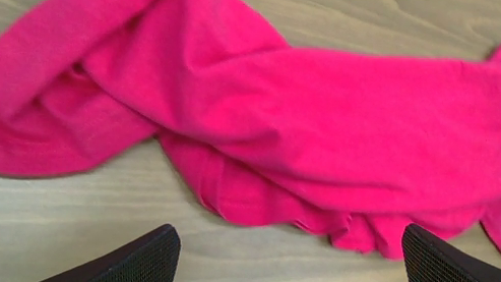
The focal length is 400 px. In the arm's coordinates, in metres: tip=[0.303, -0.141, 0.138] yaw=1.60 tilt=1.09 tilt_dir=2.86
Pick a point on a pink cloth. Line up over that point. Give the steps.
Pink cloth: at (350, 147)
Going straight down, the gripper lands at: (197, 230)
Offset right in the picture: about 0.100 m
Offset up in the picture: about 0.059 m
Picture right, in the arm's axes = (cos(yaw), sin(yaw)) = (cos(1.60), sin(1.60)) = (-0.029, 1.000)
Picture up, in the arm's axes = (-sin(yaw), cos(yaw)) = (-1.000, -0.029)
Move = offset right * picture right + offset up * picture up = 0.100 * (-0.029, 1.000) + 0.059 * (-1.000, -0.029) = (-0.062, 0.098) m
Target = tip + move = (0.303, -0.141) + (-0.062, 0.098) = (0.241, -0.043) m
Distance to move = sqrt((-0.062)^2 + 0.098^2) = 0.116 m
Lined up to begin with (within 0.02 m)? 0.116 >= 0.02, so no
